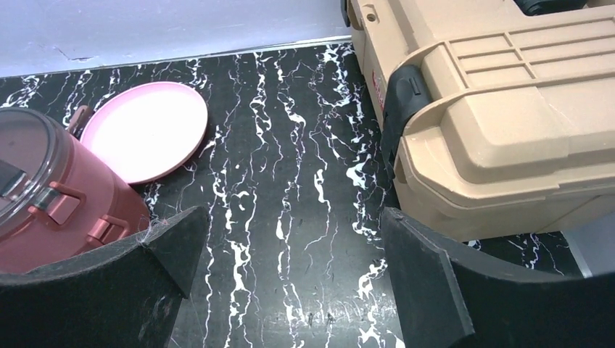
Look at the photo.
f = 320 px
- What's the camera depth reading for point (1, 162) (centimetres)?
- 26.4 cm.
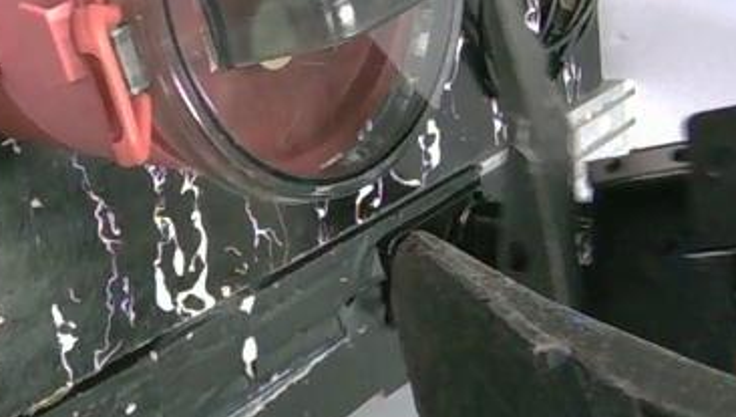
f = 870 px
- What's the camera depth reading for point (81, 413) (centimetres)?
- 43.9 cm.
